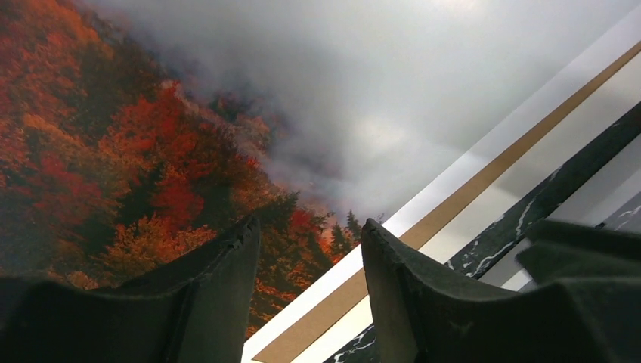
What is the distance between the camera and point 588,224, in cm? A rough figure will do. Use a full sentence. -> From the viewpoint of this photo, point 588,224 is 21 centimetres away.
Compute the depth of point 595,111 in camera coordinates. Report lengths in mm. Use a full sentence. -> Point 595,111 is at a depth of 160 millimetres.
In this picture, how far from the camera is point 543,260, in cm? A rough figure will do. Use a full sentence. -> From the viewpoint of this photo, point 543,260 is 12 centimetres away.
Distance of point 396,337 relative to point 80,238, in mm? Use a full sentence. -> The vector from point 80,238 to point 396,337 has a length of 175 millimetres.
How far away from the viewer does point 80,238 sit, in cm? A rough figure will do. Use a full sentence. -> In camera coordinates, point 80,238 has a depth of 18 centimetres.
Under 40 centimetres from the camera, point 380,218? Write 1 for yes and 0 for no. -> 1
